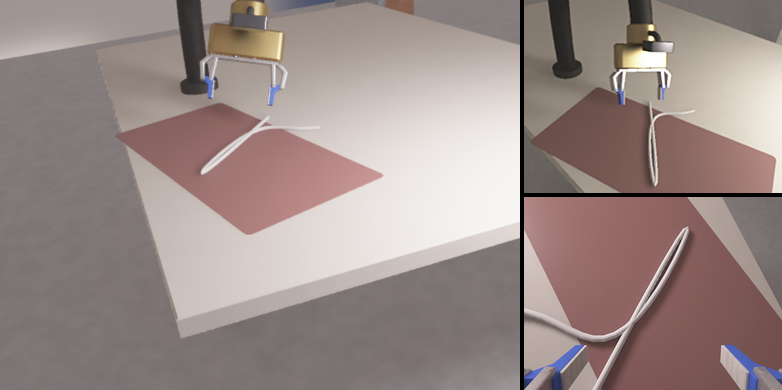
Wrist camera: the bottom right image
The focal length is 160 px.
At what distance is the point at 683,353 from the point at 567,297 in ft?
0.478

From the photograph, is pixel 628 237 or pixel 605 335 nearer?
pixel 605 335

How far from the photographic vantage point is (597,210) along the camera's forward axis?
0.725 feet

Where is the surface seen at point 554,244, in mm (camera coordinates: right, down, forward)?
(-120, -60, 190)

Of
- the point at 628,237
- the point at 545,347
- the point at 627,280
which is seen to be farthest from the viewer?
the point at 628,237

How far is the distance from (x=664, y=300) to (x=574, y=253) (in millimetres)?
126

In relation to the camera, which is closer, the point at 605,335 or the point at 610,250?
the point at 605,335

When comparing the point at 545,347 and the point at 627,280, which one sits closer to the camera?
the point at 545,347

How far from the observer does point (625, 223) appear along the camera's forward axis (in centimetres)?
22.5

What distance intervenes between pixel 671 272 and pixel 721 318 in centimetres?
9.0

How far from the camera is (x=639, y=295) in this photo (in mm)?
194

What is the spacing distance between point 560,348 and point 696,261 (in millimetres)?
202

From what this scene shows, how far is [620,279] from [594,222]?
0.299 feet

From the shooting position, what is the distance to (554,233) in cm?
19.5

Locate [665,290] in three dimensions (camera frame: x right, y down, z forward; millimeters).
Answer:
(16, -3, 204)

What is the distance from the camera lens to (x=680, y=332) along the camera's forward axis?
0.625 ft

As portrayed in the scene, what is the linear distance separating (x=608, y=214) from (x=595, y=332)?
16.4cm

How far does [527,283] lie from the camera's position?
170 mm

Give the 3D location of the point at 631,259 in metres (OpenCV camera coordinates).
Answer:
(-0.028, -0.045, 0.208)

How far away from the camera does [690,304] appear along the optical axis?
0.206m

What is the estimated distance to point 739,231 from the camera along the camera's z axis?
0.276 m

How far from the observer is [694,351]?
0.187 metres

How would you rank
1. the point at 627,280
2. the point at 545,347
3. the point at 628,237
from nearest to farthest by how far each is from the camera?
the point at 545,347
the point at 627,280
the point at 628,237
